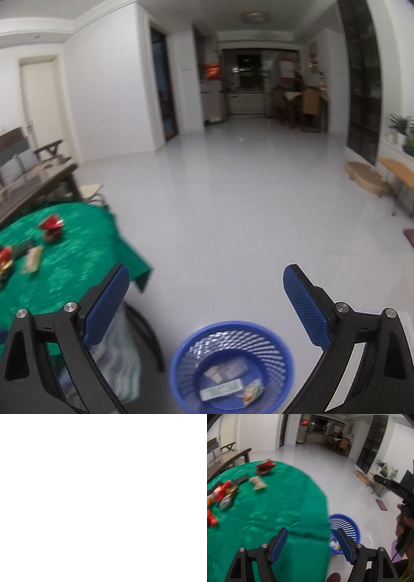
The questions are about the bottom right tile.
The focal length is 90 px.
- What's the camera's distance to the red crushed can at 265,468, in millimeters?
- Looks like 276 mm.
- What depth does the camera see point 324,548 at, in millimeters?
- Roughly 139 mm from the viewpoint.
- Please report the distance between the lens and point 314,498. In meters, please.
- 0.242 m or so.
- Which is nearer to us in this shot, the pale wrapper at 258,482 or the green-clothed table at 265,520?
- The nearer one is the green-clothed table.
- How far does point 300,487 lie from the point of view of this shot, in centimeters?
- Approximately 26.9 cm.
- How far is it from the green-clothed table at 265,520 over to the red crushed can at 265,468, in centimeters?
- Roughly 21.3 cm.
